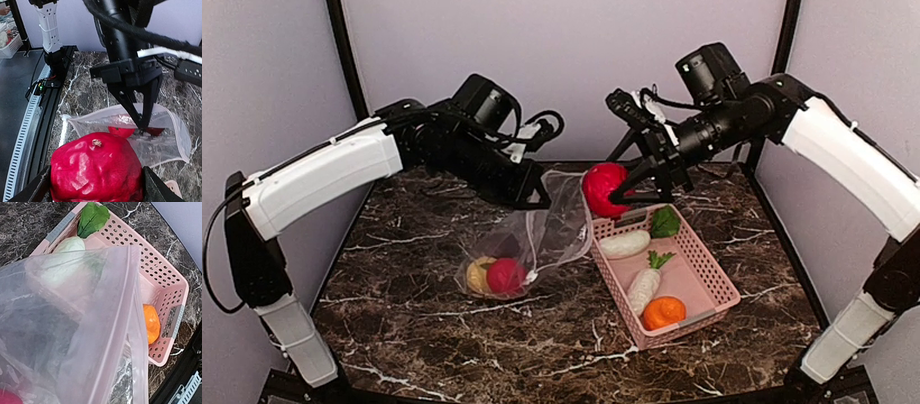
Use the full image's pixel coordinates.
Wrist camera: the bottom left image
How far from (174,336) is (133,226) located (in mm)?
312

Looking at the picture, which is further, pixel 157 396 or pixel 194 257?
pixel 194 257

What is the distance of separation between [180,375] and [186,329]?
12.6cm

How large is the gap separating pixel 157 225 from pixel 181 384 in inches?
18.19

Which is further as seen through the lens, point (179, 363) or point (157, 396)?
point (179, 363)

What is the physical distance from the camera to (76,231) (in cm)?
36.3

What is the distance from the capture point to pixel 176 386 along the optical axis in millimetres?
442

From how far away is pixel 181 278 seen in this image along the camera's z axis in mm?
410

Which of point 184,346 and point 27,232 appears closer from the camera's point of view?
point 27,232

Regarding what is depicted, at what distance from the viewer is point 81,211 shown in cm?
33.1

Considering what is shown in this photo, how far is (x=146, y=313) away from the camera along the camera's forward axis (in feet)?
1.213

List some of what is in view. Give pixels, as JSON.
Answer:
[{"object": "pale zipper strip", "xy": [115, 331]}]

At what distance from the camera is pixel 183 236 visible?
625 mm

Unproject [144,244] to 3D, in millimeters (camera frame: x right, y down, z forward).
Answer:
(92, -120, 383)

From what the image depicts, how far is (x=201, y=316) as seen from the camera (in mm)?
550

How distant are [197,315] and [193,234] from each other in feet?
0.921

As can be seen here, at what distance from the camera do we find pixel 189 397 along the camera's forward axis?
1.500 ft

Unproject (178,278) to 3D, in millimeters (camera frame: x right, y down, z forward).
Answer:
(177, -55, 417)
